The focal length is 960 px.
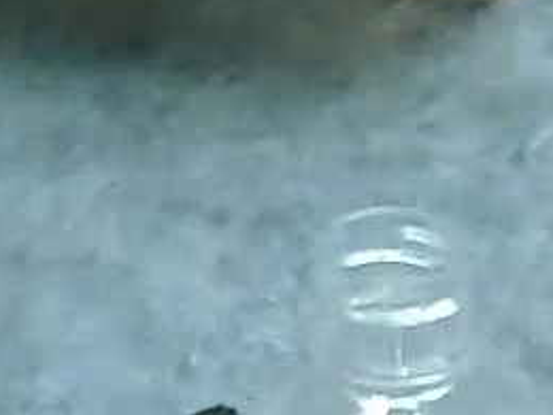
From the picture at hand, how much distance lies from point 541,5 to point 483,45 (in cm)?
1.5

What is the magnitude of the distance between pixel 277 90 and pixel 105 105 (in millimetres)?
37

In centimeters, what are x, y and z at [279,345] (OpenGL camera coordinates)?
(0.1, -3.1, -21.5)

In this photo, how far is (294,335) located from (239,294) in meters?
0.015

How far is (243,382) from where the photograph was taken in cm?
21.7

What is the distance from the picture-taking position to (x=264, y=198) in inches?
8.41

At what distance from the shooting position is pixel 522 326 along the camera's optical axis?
0.210m

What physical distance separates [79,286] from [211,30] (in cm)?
6.3

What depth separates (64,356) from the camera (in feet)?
0.721

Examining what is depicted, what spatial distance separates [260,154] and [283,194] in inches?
0.40

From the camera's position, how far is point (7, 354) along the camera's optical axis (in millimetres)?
221

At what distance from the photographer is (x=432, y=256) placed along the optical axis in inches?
8.26

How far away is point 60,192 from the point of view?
21.8cm

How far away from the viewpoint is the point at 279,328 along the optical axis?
0.215 meters

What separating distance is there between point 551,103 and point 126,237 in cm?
9.8

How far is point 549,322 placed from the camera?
0.210 meters

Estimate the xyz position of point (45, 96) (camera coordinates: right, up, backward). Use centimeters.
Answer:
(-4.8, 2.3, -21.7)

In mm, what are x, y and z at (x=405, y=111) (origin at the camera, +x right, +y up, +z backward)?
(28, 21, -210)
